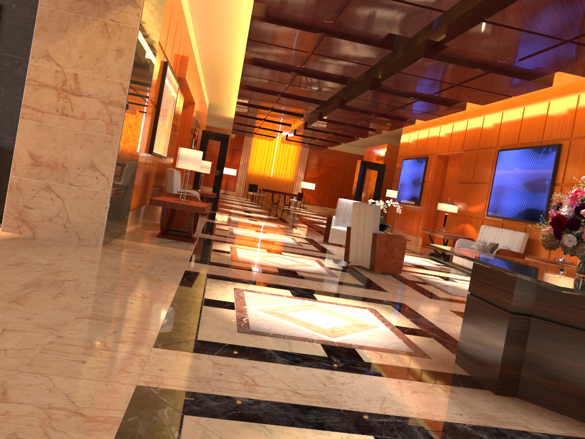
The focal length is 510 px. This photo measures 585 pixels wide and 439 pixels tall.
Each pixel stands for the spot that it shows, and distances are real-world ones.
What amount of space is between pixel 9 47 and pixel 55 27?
136cm

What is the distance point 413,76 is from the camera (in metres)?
8.82

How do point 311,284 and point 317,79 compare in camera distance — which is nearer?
point 311,284

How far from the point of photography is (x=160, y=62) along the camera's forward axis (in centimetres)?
747

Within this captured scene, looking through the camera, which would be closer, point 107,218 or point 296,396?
point 296,396

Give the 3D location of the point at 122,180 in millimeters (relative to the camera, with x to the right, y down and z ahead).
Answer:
(-1993, -215, 5937)

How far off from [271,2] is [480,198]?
23.2 ft

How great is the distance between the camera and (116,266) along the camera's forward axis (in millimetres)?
4638

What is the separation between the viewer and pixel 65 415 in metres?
1.88

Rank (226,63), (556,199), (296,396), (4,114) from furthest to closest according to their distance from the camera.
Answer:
1. (226,63)
2. (556,199)
3. (4,114)
4. (296,396)

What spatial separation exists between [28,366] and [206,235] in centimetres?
596

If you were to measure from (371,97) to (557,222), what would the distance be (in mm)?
8330

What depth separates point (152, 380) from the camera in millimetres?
2316

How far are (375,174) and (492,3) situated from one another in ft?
44.4

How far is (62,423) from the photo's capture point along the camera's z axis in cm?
182

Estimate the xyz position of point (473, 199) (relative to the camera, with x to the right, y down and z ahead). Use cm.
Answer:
(418, 0, 1166)

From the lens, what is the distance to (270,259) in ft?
22.3

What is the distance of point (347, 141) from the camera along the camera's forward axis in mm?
20638

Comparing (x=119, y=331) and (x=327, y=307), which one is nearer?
(x=119, y=331)

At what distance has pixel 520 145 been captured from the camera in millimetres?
10220

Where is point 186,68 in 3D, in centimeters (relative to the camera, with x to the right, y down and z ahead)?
(-206, -255, 985)

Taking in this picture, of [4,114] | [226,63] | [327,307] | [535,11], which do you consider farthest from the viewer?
[226,63]

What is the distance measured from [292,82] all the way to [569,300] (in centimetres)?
896
